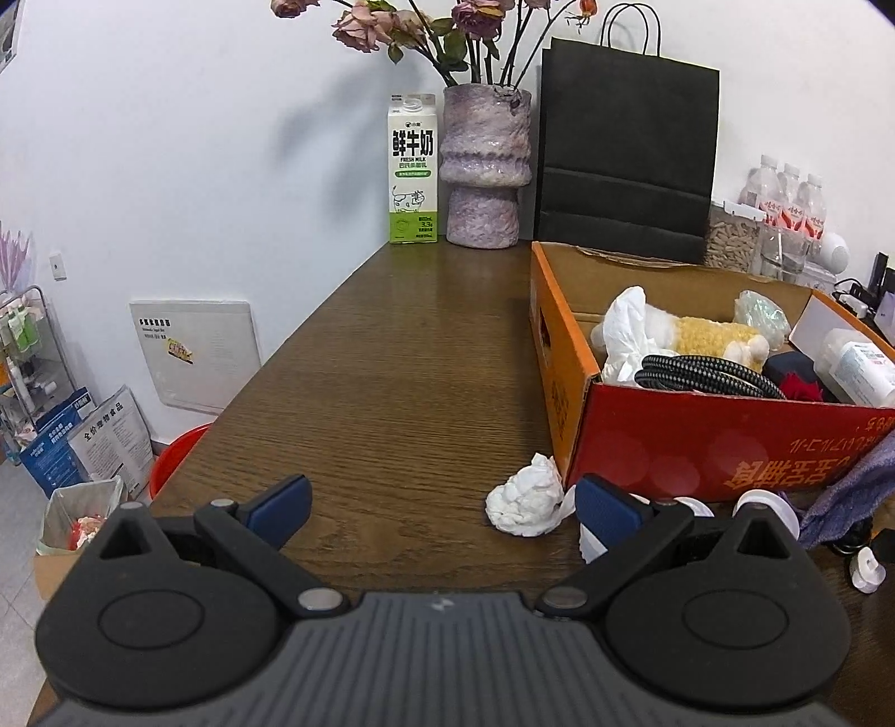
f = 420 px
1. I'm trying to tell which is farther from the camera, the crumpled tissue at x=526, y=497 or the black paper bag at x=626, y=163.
Probably the black paper bag.
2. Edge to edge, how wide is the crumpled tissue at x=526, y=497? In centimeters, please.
About 3.6 centimeters.
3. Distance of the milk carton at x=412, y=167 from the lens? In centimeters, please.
Its depth is about 55.3 centimeters.
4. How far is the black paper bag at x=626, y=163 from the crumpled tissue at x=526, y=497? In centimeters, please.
It's about 51.8 centimeters.
